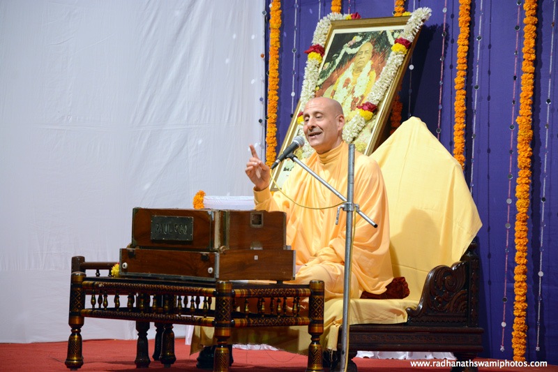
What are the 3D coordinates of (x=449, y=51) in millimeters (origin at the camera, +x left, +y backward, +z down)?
(-1239, -10330, -973)

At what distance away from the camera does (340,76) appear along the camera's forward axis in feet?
36.2

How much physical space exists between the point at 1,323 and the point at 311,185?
324 cm

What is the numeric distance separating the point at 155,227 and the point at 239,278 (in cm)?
51

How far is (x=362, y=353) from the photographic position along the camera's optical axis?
9.92 m

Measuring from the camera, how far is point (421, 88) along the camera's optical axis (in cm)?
1060

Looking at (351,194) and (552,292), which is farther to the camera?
(552,292)

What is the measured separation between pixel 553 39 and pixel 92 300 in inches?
159

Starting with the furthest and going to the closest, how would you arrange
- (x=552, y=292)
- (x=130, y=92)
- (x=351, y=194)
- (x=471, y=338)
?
(x=130, y=92) > (x=552, y=292) > (x=471, y=338) > (x=351, y=194)

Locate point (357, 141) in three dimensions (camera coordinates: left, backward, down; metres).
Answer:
(-0.57, -10.34, -0.32)

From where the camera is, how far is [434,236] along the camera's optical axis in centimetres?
818

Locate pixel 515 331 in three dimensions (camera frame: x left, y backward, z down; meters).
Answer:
(-1.57, -9.42, 0.96)

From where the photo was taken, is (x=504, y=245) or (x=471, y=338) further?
(x=504, y=245)

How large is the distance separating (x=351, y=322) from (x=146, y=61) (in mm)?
5341

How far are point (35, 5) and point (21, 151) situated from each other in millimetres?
1155

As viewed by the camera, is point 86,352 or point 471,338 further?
point 86,352

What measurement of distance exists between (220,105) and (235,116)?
0.19m

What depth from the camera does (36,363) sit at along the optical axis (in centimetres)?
814

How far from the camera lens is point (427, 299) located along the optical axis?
7314 millimetres

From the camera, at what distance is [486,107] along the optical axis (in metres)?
9.96

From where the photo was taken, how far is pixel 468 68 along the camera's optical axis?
1018 cm

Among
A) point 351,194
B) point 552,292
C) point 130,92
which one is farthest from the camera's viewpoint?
point 130,92

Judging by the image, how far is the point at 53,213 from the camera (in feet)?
36.1
